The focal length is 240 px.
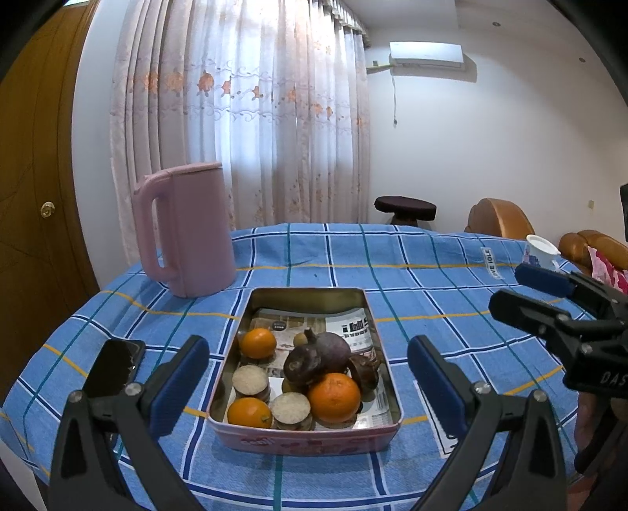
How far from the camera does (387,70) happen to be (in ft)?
6.177

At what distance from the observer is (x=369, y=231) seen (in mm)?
495

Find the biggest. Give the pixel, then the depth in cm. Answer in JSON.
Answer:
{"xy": [334, 396], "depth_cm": 17.7}

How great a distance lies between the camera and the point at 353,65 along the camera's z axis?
66.78 inches

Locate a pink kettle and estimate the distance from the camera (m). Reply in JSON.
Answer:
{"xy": [187, 230], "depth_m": 0.333}

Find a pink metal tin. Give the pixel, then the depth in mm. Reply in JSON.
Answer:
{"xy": [306, 438], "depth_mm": 139}

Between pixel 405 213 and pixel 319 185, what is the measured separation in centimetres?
84.6

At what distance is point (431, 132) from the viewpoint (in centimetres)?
200.1

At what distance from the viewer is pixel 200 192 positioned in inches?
12.80

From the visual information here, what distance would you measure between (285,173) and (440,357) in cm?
147.7

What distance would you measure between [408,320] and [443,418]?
0.267m

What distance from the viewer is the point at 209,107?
2.721 ft

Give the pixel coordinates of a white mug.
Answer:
(540,252)

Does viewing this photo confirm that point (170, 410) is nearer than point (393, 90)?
Yes

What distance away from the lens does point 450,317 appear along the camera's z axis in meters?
0.314

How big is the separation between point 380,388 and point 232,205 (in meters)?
1.177

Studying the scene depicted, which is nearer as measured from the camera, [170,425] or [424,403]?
[170,425]

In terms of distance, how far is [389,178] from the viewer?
2441mm

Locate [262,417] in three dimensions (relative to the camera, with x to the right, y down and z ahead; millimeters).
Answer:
(-35, 117, 161)

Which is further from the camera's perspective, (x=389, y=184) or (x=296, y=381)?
(x=389, y=184)

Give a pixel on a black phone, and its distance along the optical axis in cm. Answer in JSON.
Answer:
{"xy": [114, 368], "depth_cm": 20.6}

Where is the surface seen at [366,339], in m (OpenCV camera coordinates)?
(0.072, 0.086, 0.278)

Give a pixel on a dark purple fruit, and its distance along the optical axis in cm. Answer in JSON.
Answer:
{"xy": [325, 355], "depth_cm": 20.7}
